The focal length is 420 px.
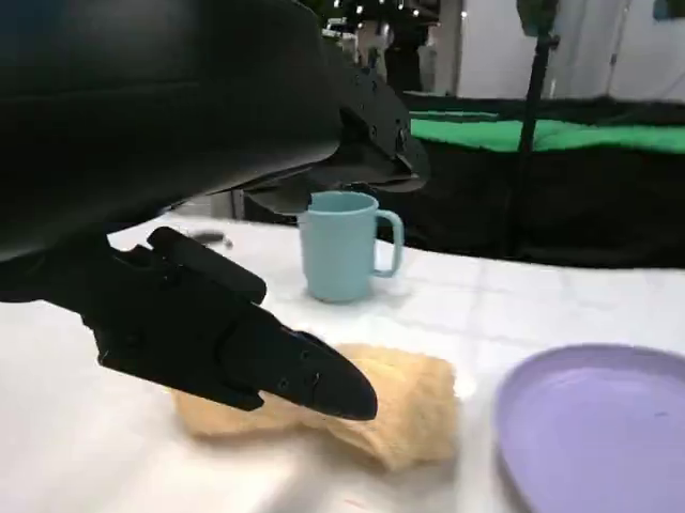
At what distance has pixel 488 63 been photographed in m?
1.62

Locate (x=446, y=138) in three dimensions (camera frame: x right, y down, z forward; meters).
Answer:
(0.180, -0.219, 0.767)

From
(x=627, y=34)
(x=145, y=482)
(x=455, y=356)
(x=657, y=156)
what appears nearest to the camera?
(x=145, y=482)

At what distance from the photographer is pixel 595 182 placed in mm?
682

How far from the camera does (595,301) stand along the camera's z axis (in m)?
0.40

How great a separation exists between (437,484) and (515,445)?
5.0 cm

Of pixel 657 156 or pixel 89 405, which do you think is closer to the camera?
pixel 89 405

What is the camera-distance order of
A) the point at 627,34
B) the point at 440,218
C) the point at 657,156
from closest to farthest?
the point at 657,156 < the point at 440,218 < the point at 627,34

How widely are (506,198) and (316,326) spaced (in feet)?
1.71

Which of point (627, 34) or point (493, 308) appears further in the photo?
point (627, 34)

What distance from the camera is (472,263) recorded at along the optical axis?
0.48m

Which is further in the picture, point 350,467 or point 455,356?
point 455,356

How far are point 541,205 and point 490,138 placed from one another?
0.15m

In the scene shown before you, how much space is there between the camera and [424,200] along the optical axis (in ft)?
2.69

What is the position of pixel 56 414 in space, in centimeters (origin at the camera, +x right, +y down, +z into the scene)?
(-19.2, 10.3, 27.4)

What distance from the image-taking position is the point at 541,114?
859 millimetres

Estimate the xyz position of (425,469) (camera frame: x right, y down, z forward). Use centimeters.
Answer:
(4.2, 11.7, 23.0)

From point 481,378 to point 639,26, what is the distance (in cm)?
153.1

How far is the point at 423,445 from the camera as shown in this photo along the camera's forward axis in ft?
0.67

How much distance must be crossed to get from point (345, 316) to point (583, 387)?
19.3cm

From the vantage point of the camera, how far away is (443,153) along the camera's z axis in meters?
0.77

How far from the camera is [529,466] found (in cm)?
22.2

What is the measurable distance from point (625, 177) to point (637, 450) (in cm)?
56.5
